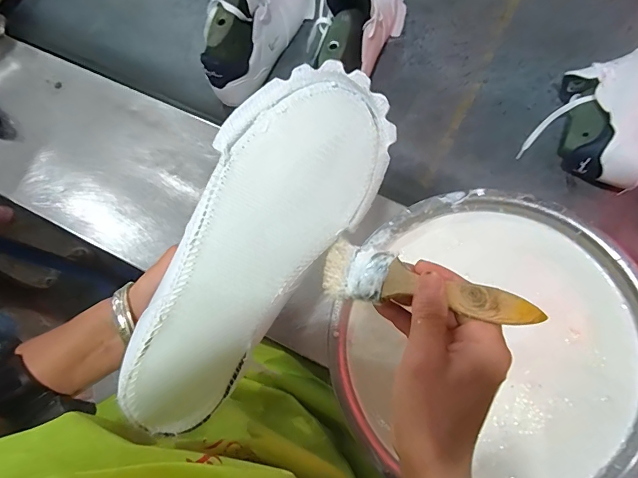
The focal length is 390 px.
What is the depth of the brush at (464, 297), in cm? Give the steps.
Opposite edges: (327, 253), (543, 323)
True span parallel to the image plane: about 14.6 cm
Span in the image = sqrt((543 - 327)^2 + (323 - 253)^2) = 227 px
Distance from the camera = focal length * true span / span in the image = 390 * 14.6 / 227 = 25.1 cm
